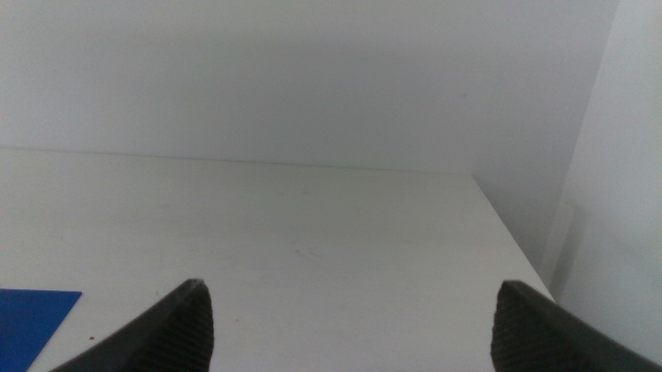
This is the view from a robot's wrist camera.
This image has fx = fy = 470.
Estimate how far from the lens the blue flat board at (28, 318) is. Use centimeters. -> 36 centimeters
